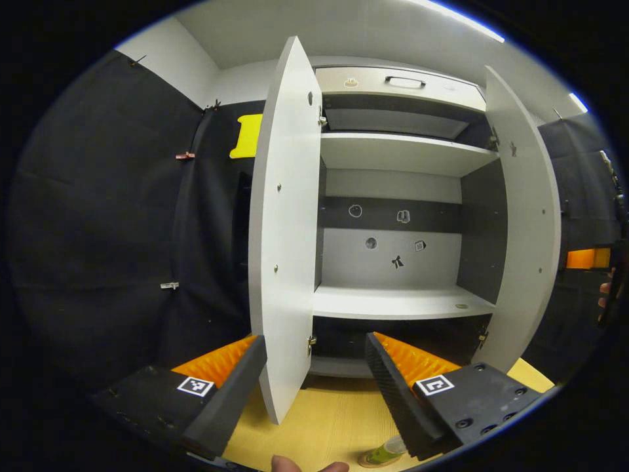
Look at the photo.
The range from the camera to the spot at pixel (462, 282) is 57.5 cm.
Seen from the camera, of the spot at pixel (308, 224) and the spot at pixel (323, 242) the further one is the spot at pixel (323, 242).
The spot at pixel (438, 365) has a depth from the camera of 7.9 cm.
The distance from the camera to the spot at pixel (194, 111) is 81.0 cm.
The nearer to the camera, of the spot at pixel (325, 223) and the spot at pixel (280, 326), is the spot at pixel (280, 326).
